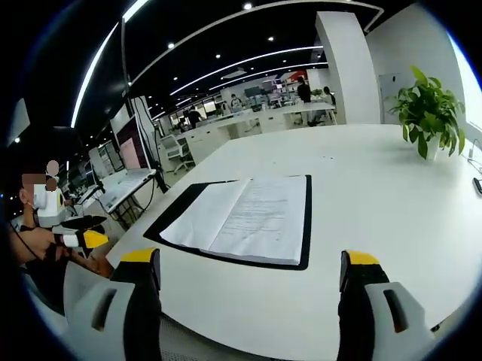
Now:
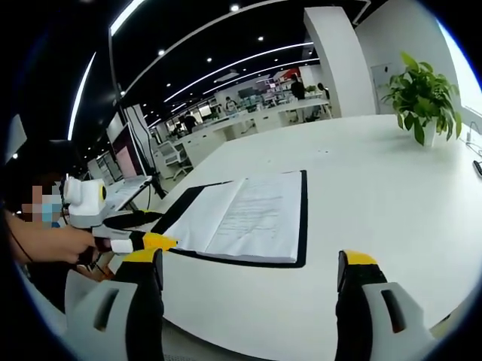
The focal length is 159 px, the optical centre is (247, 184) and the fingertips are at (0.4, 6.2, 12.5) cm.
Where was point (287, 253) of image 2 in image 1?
[291, 255]
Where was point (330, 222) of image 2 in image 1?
[333, 228]
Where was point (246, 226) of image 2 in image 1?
[251, 227]
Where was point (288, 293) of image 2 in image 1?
[291, 294]
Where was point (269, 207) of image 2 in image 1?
[274, 210]
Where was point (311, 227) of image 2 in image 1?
[314, 231]
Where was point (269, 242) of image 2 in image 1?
[273, 244]
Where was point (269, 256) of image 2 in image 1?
[274, 258]
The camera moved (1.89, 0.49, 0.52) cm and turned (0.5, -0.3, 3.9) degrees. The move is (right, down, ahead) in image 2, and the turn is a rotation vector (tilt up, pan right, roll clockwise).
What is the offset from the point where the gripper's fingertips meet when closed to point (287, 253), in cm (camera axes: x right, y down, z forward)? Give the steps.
In image 1: (291, 255)
Lens distortion: too large to triangulate
Depth: about 23.8 cm
Right of the camera: about 6.5 cm
Down from the camera: about 11.4 cm
Offset = (right, down, depth) - fingertips = (6.5, 11.4, 23.8) - (0.4, 6.2, 12.5) = (6.1, 5.2, 11.3) cm
Between the fingers? no
